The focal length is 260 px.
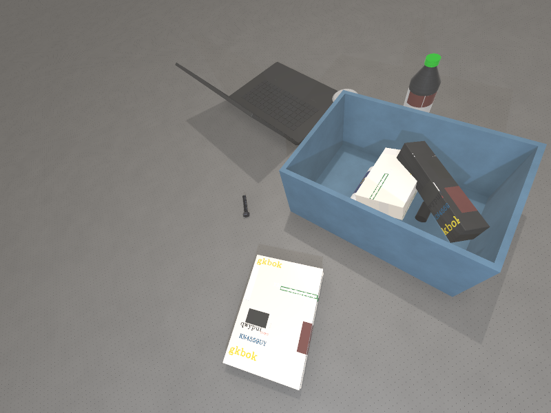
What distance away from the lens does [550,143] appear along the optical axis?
0.628m

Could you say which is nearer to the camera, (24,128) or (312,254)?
(312,254)

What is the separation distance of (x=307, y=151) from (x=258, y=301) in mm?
332

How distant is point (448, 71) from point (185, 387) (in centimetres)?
108.7

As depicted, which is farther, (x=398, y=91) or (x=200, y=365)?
(x=398, y=91)

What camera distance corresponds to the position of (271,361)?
484mm

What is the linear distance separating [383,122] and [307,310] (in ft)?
1.455

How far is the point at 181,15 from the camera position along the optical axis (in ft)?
4.465

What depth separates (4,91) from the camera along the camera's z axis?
1306 millimetres

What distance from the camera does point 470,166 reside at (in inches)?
21.81

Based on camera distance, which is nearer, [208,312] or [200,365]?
[200,365]

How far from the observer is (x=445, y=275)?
0.459m

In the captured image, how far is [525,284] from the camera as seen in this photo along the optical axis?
49.6cm

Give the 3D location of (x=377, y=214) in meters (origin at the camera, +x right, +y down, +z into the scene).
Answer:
(0.170, 0.013, 0.439)

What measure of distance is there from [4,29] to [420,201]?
8.873 feet

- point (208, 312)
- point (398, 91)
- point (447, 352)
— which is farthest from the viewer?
point (398, 91)

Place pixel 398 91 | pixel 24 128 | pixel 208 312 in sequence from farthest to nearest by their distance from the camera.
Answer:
pixel 24 128 > pixel 398 91 > pixel 208 312

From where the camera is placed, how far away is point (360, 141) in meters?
0.689

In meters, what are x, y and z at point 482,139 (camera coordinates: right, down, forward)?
(0.388, -0.126, 0.494)

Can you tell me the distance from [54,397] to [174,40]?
4.497ft

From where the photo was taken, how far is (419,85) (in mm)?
616

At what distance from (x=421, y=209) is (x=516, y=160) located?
182 millimetres

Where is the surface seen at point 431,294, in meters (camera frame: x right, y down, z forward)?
(0.307, 0.173, 0.517)
